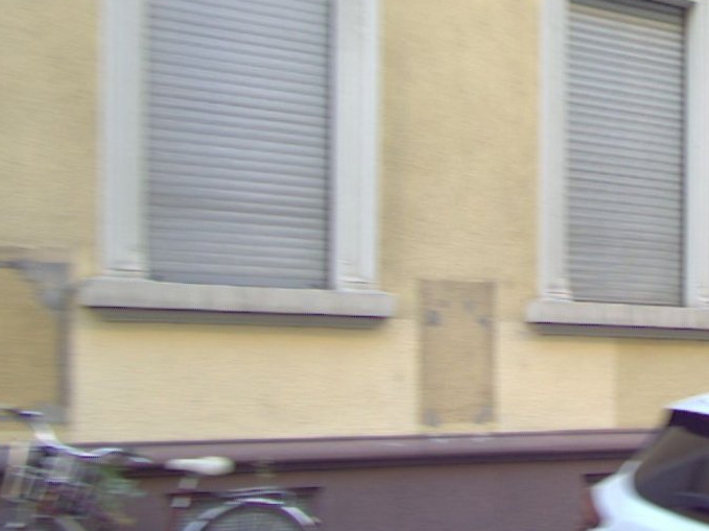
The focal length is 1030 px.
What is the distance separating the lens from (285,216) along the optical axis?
6024mm

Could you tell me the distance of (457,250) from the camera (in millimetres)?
6131

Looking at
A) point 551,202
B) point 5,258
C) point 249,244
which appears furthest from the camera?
point 551,202

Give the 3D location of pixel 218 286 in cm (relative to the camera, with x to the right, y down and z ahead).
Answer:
(-68, 11, 560)

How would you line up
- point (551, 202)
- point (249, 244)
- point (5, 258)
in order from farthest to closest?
point (551, 202) > point (249, 244) > point (5, 258)

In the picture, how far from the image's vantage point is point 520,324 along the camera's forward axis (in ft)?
20.5

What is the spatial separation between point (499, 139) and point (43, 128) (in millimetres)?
2495

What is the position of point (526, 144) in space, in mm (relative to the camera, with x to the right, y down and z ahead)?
(1063, -719, 6329)

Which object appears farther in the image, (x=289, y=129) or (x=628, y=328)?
(x=628, y=328)

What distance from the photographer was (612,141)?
6.72 metres

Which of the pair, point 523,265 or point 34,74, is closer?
point 34,74

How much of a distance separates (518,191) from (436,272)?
745 millimetres

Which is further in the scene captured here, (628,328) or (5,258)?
(628,328)

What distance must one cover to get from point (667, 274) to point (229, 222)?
117 inches

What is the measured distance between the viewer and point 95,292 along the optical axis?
5392 mm

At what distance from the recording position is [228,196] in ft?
19.3

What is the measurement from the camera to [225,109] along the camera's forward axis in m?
5.95

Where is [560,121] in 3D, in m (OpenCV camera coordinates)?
(1.32, -0.89, 6.59)

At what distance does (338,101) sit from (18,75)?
5.20 ft

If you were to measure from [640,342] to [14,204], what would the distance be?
3.69 metres

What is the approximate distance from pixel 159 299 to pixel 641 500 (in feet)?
9.84

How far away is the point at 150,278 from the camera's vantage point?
551 centimetres

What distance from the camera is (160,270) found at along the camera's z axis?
5753 mm
